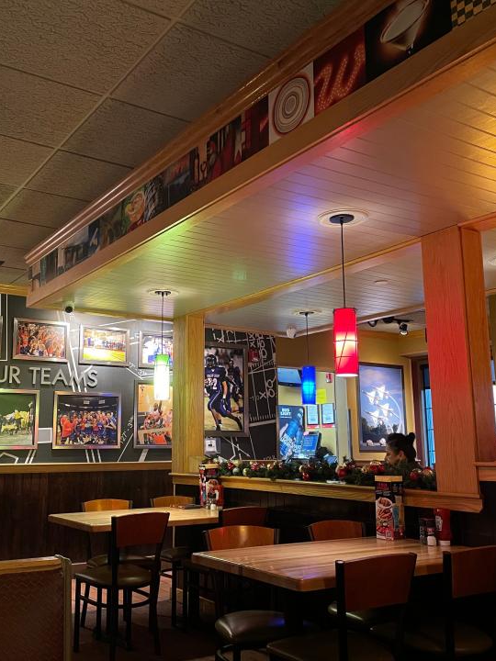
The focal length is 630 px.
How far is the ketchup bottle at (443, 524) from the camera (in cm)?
346.9
